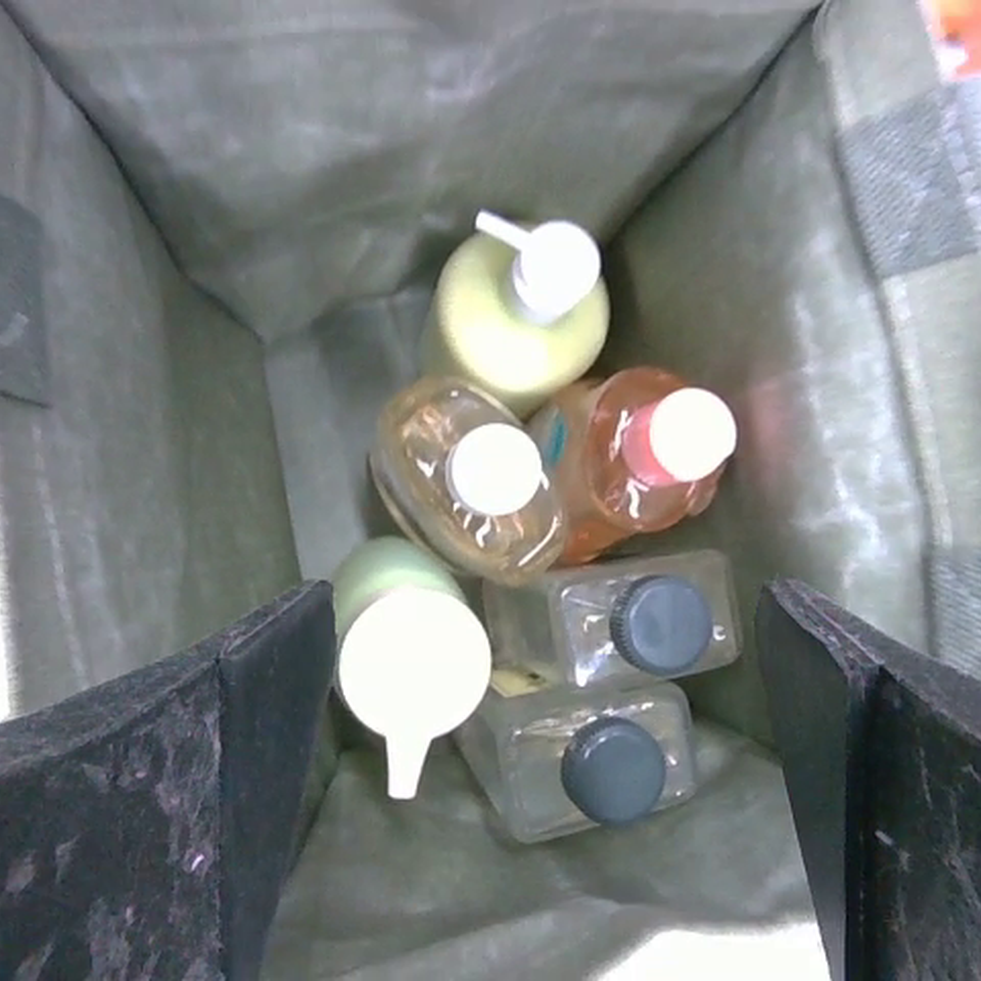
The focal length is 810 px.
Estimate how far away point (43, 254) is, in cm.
16.0
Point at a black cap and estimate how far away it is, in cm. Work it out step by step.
Position in the image: (614, 765)
Edges: (576, 733), (651, 808)
Span in pixels = sqrt((651 - 576)^2 + (808 - 733)^2) = 106 px
Physical span ≈ 3.6 cm
Depth = focal length * physical span / span in pixels = 810 * 3.6 / 106 = 27.5 cm
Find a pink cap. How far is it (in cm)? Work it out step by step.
Position in the image: (677, 438)
Edges: (628, 463), (732, 415)
Span in pixels = sqrt((732 - 628)^2 + (463 - 415)^2) = 115 px
Physical span ≈ 4.1 cm
Depth = focal length * physical span / span in pixels = 810 * 4.1 / 115 = 28.9 cm
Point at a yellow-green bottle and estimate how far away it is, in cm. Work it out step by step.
Position in the image: (520, 311)
Edges: (444, 272), (601, 347)
Span in pixels = sqrt((601 - 444)^2 + (347 - 272)^2) = 174 px
Physical span ≈ 7.4 cm
Depth = focal length * physical span / span in pixels = 810 * 7.4 / 174 = 34.4 cm
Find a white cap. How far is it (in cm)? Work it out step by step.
Position in the image: (495, 469)
Edges: (448, 470), (542, 470)
Span in pixels = 542 - 448 = 94 px
Physical span ≈ 3.2 cm
Depth = focal length * physical span / span in pixels = 810 * 3.2 / 94 = 27.6 cm
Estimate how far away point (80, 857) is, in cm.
7.1
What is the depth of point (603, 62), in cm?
22.2
